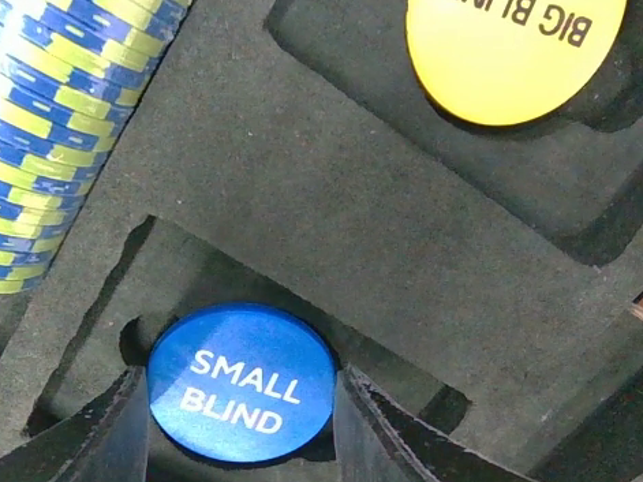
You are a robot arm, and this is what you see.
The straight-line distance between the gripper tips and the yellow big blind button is 9.7 centimeters.
